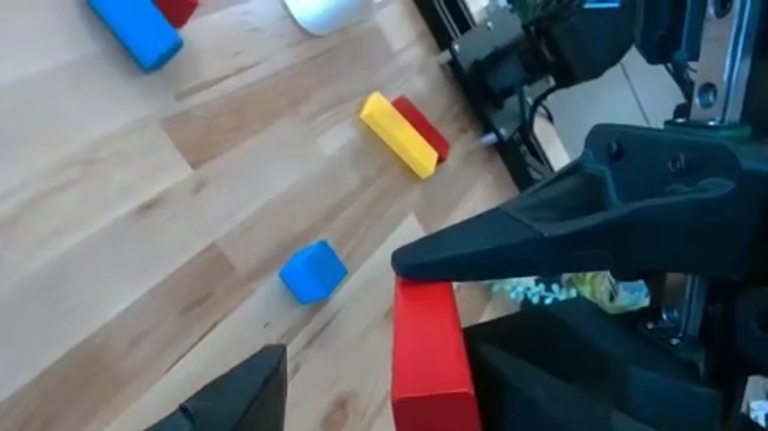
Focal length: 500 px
Sideways distance, fingertips to the red block @ x=435, y=403 (mm)? A rough figure will do. Answer: 7 mm right to line up with the red block @ x=435, y=403.
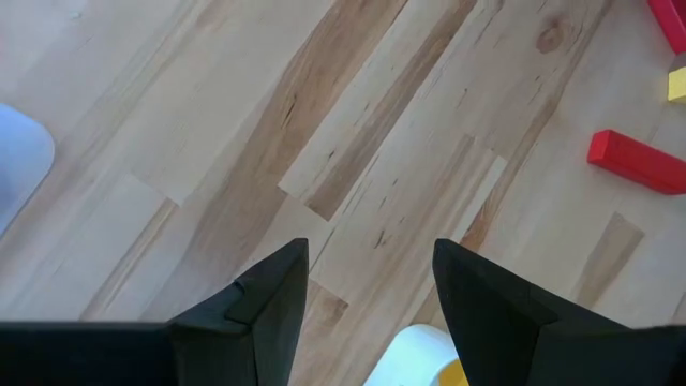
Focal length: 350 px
Sideways distance, fingertips to the red bar block @ x=617, y=153 (mm)? A rough figure will do. Answer: 196 mm right to line up with the red bar block @ x=617, y=153.
